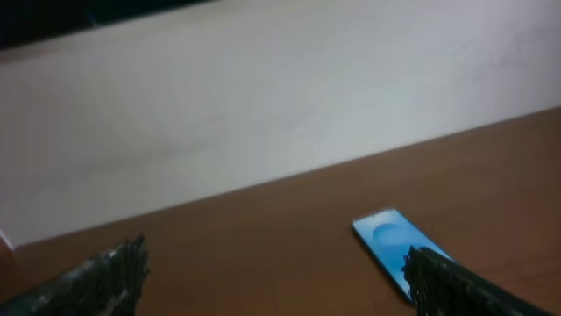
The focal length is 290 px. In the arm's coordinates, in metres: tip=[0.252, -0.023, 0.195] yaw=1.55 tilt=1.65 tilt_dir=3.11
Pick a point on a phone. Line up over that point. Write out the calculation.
Phone: pixel (388, 233)
Going straight down, the gripper lands: below the image
Error right in the image: about 0.104 m
Error up in the image: about 0.251 m
Image right, in the arm's axes = (cos(yaw), sin(yaw)) = (cos(1.55), sin(1.55)) = (0.021, 1.000)
Image up, in the arm's axes = (-sin(yaw), cos(yaw)) = (-1.000, 0.021)
Move = error right * image right + error up * image up = 0.104 * (0.021, 1.000) + 0.251 * (-1.000, 0.021) = (-0.249, 0.109) m
Goal = tip + move = (0.252, -0.023) + (-0.249, 0.109) = (0.003, 0.086) m
Length of the move = sqrt((-0.249)^2 + 0.109^2) = 0.272 m
Already lined up (within 0.02 m)? 0.272 >= 0.02, so no
